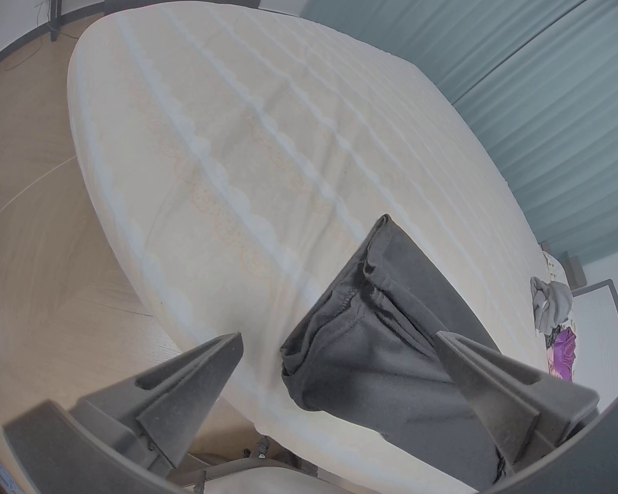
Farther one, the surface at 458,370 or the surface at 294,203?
the surface at 294,203

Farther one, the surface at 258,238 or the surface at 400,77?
the surface at 400,77

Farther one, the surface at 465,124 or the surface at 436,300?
the surface at 465,124

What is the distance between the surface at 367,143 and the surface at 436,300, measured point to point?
21.4 cm

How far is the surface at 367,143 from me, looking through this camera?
25.4 cm

